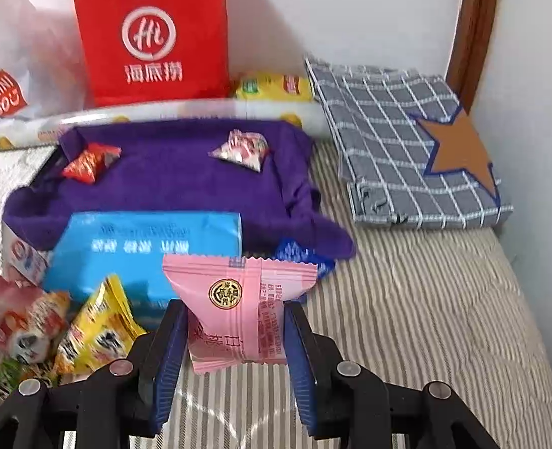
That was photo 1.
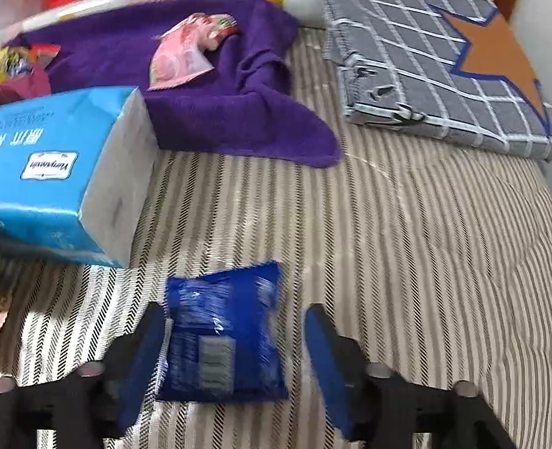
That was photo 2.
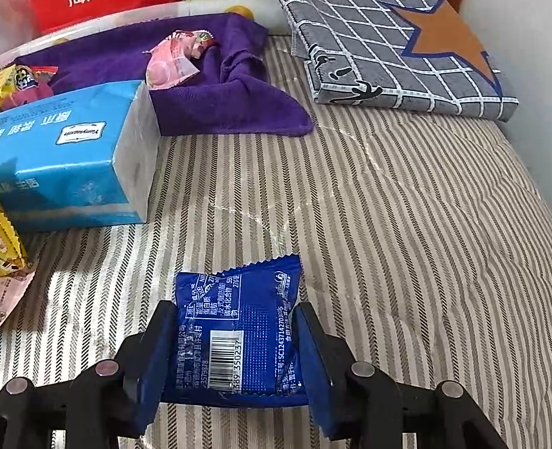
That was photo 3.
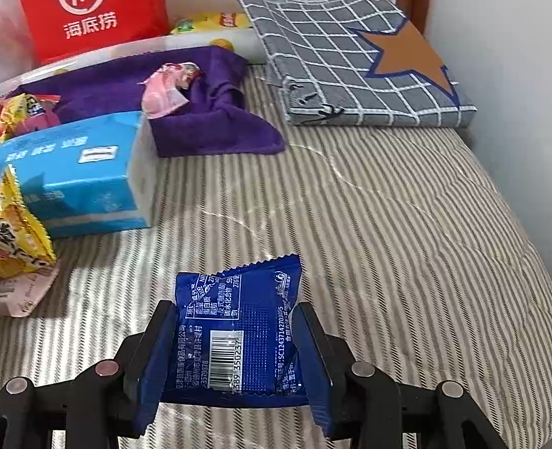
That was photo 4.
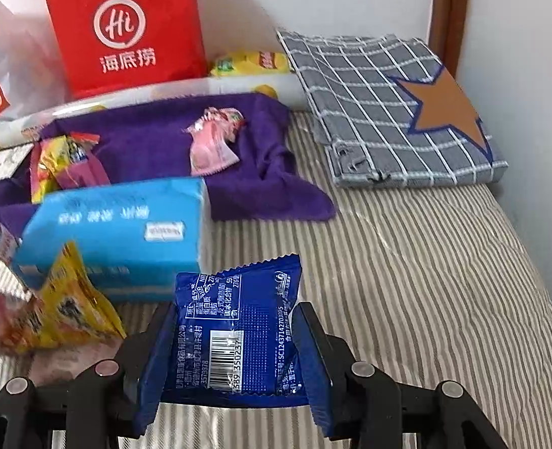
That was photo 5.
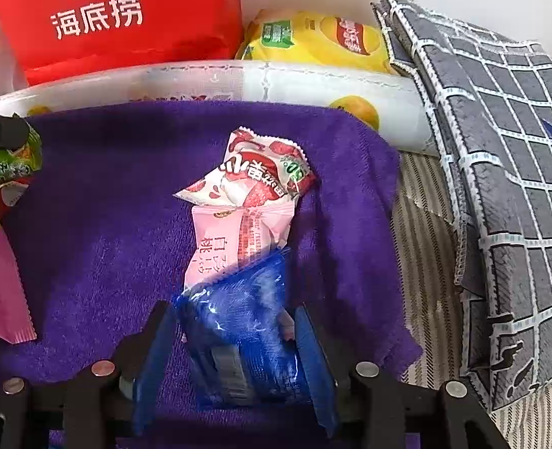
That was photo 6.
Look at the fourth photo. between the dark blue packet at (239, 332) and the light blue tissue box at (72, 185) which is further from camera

The light blue tissue box, it's more distant.

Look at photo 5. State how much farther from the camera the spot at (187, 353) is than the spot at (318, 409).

Depth difference is 0.025 m.

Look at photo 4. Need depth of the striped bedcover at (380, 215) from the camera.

The striped bedcover at (380, 215) sits about 0.237 m away.

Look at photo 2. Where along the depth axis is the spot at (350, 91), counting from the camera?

Around 0.199 m.

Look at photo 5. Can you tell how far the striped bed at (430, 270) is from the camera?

Depth: 0.257 m.

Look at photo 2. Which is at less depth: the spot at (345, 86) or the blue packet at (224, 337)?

The blue packet at (224, 337), I think.

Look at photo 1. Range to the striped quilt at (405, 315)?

Its depth is about 0.264 m.

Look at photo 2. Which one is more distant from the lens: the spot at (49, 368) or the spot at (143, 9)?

That would be the spot at (143, 9).

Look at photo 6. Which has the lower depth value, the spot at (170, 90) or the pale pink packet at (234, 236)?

The pale pink packet at (234, 236).

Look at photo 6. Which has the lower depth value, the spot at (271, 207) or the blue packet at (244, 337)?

Should be the blue packet at (244, 337).

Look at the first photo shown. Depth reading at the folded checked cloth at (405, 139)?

Estimated at 0.408 m.

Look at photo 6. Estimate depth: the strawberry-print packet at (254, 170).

Approximately 0.171 m.

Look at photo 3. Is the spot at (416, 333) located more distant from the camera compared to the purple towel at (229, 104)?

nope

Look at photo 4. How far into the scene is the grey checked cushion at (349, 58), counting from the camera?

Close to 0.357 m.

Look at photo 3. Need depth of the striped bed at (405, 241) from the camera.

The camera is 0.178 m from the striped bed at (405, 241).

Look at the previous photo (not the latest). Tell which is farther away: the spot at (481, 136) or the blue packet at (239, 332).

Farther: the spot at (481, 136)

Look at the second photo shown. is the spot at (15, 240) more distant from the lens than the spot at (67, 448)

yep

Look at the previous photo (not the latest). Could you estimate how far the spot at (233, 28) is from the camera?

It's about 0.477 m away.

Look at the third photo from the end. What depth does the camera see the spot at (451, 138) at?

Maybe 0.331 m.

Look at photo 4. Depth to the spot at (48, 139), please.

Looks like 0.188 m.

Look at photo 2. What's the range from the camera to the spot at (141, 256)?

Close to 0.149 m.

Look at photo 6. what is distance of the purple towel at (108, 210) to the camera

0.175 m or so.

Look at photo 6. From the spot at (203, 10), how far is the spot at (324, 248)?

roughly 0.187 m

